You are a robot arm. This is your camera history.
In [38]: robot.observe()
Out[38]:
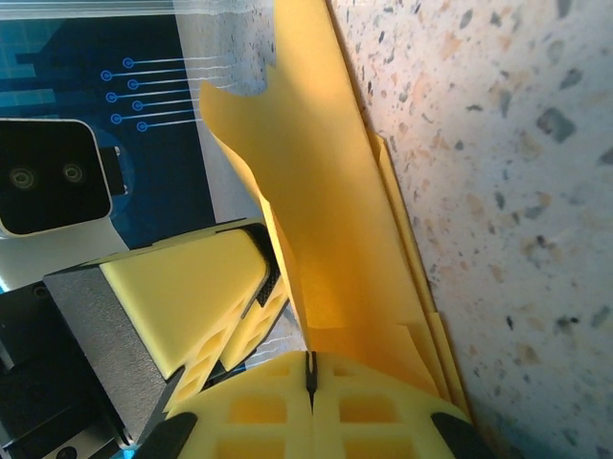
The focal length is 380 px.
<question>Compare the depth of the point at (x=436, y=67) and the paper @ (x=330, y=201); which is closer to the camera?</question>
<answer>point at (x=436, y=67)</answer>
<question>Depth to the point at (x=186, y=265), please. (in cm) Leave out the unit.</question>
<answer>10.0</answer>
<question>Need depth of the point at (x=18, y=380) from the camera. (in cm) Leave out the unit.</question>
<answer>11.6</answer>
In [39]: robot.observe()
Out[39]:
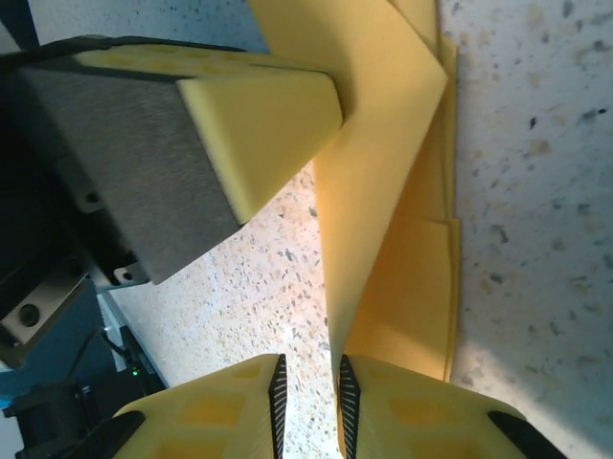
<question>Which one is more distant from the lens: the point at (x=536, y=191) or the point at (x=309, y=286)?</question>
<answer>point at (x=309, y=286)</answer>
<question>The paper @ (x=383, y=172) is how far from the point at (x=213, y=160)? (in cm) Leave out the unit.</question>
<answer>4.3</answer>
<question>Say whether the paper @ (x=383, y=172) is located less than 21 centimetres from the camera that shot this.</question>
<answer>yes</answer>
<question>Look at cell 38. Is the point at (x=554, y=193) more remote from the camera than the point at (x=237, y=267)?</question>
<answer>no</answer>
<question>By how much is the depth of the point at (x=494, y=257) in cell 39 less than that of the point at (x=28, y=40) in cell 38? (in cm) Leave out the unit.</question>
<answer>51.2</answer>
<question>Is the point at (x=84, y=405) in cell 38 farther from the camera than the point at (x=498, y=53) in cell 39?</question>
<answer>yes</answer>
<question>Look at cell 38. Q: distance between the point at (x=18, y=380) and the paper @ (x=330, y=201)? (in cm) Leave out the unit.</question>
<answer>11.2</answer>
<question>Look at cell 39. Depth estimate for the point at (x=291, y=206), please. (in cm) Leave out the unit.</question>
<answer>13.9</answer>
